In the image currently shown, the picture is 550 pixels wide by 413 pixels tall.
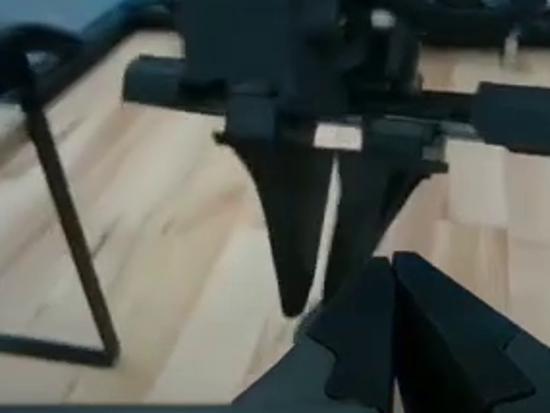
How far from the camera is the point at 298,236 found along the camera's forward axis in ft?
0.819

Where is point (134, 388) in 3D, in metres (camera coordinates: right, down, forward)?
(-0.068, 0.089, 0.320)

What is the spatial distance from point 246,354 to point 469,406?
0.903 feet

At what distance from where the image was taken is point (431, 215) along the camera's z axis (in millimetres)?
411

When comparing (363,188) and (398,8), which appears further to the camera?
(363,188)

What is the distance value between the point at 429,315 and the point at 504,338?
0.035ft

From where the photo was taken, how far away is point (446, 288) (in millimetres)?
89

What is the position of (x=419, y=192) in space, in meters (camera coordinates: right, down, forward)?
(0.102, -0.010, 0.433)

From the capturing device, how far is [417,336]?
8.4 cm

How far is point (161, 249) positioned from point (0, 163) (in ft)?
0.578

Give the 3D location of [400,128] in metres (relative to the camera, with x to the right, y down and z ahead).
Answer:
(0.044, -0.027, 0.213)

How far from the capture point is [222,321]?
0.350m

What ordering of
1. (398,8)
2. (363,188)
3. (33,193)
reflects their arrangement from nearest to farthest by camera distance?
(398,8) < (363,188) < (33,193)

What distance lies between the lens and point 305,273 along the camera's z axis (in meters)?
0.255

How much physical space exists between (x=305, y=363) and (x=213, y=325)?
289 millimetres

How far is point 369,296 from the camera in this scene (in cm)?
8.7

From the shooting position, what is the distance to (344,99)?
0.220 meters

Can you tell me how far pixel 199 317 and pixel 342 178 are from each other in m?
0.158

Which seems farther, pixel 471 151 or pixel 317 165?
pixel 471 151

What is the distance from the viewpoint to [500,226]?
15.60 inches

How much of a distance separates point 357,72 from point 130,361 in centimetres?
20.1

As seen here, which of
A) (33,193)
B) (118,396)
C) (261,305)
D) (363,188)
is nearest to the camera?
(363,188)

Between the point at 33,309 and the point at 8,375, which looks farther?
the point at 33,309
